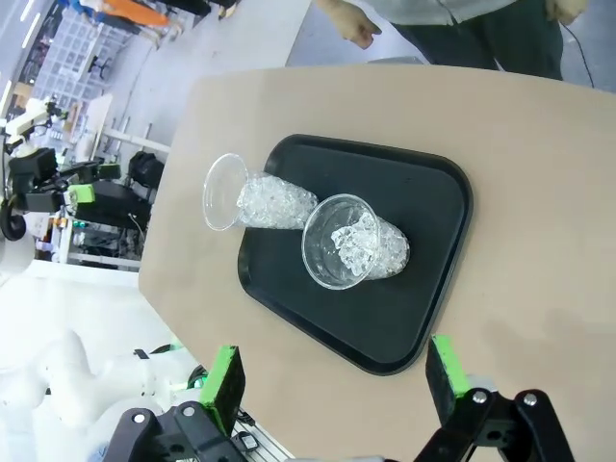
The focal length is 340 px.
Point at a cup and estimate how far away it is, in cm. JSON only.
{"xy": [251, 201], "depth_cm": 37.9}
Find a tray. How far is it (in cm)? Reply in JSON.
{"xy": [375, 322], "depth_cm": 40.6}
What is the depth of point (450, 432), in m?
0.08
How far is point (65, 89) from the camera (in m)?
4.91
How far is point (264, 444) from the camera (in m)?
0.66
